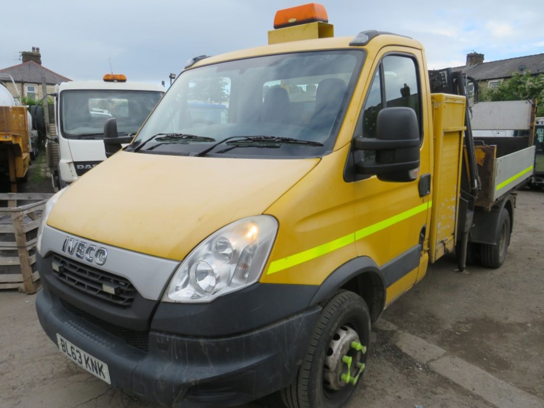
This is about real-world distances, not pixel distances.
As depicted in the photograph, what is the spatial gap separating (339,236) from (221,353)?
93 centimetres

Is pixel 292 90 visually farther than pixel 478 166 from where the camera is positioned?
No

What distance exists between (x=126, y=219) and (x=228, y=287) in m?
0.72

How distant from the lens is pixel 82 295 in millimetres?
2328

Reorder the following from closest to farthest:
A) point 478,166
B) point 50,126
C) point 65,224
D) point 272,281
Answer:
point 272,281
point 65,224
point 478,166
point 50,126

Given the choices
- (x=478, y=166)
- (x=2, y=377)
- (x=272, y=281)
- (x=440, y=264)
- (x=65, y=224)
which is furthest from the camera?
(x=440, y=264)

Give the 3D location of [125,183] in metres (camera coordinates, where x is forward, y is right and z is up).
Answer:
(2.69, -0.91, 0.13)

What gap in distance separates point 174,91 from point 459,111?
8.29 ft

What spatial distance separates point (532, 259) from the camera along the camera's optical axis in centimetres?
614

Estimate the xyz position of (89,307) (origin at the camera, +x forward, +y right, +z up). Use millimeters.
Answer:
(2255, -956, -544)

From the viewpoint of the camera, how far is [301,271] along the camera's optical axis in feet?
7.12

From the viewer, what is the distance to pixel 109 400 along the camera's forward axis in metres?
2.83

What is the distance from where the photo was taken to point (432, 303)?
4.59 m

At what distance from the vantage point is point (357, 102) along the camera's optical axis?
2.64 metres

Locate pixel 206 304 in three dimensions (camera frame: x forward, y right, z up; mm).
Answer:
(1929, -292, -448)

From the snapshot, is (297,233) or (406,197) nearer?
(297,233)

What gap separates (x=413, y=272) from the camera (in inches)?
135

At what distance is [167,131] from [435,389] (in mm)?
2712

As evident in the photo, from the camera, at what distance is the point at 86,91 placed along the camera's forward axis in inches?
307

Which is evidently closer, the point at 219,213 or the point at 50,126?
the point at 219,213

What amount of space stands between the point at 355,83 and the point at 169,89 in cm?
174

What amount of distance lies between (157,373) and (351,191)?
4.65 feet

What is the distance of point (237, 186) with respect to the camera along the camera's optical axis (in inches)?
89.1
